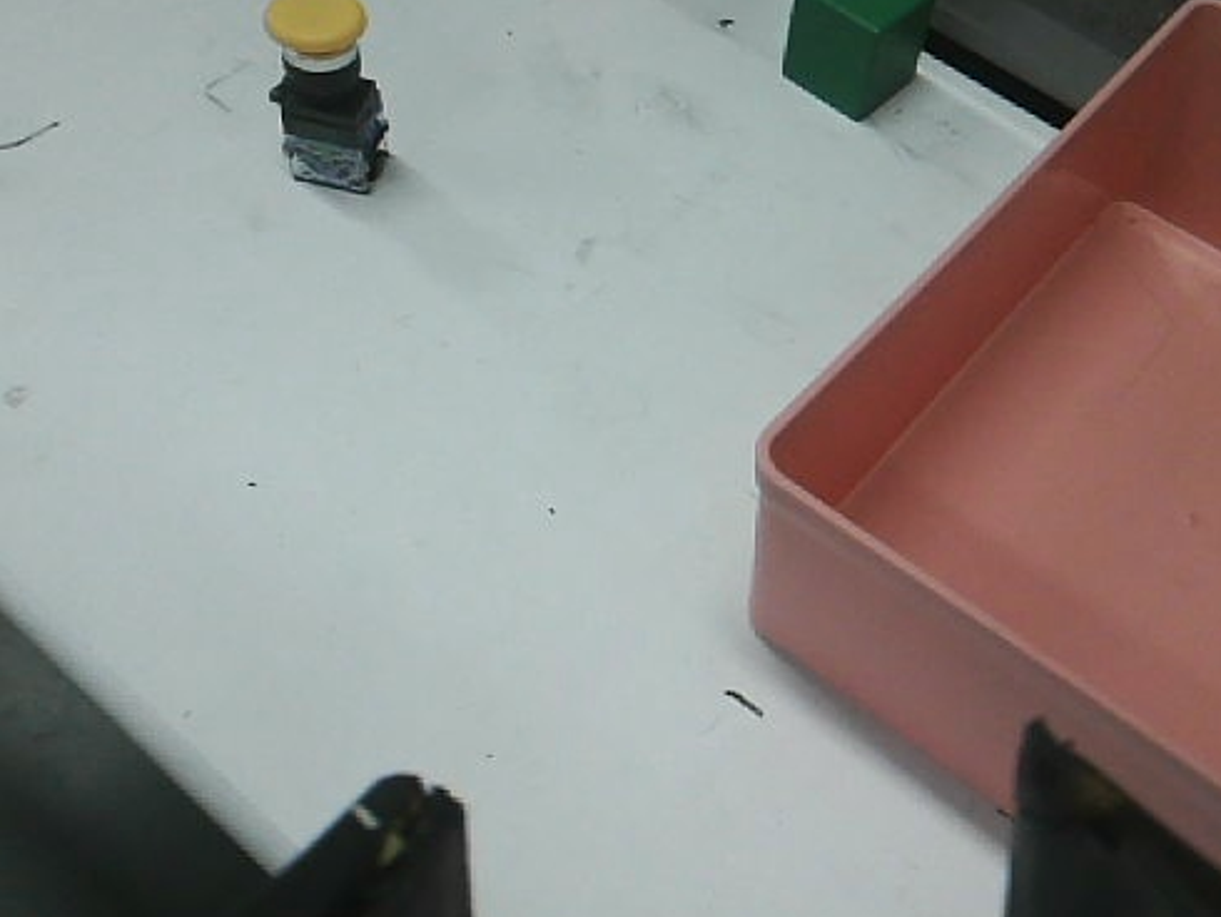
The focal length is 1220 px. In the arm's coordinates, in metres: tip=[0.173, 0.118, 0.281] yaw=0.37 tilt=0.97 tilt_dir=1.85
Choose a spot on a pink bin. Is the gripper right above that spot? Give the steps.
Pink bin: at (1154, 482)
Spot straight below the gripper: below the picture
Offset right in the picture: about 0.207 m
Offset up in the picture: about 0.251 m
Picture right, in the arm's axes = (cos(yaw), sin(yaw)) = (cos(0.37), sin(0.37)) = (0.932, 0.362)
Picture up, in the arm's axes = (-sin(yaw), cos(yaw)) = (-0.362, 0.932)
Move = offset right * picture right + offset up * picture up = 0.207 * (0.932, 0.362) + 0.251 * (-0.362, 0.932) = (0.102, 0.309) m
New position = tip + move = (0.173, 0.118) + (0.102, 0.309) = (0.275, 0.427) m
Length of the move = sqrt(0.102^2 + 0.309^2) = 0.325 m
Lined up (within 0.02 m)? 0.325 >= 0.02, so no
